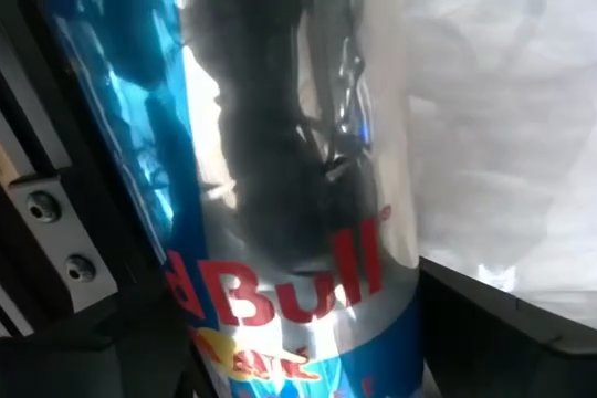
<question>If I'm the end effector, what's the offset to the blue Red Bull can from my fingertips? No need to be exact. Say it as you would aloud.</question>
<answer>Fourteen millimetres to the left / fifty-three millimetres up / forty millimetres back</answer>
